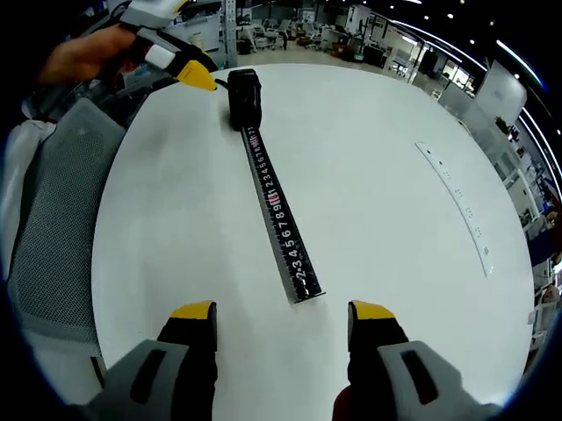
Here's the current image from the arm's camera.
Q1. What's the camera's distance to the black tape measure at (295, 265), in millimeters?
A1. 154 mm

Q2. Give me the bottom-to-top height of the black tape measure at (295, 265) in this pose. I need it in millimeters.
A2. 78 mm

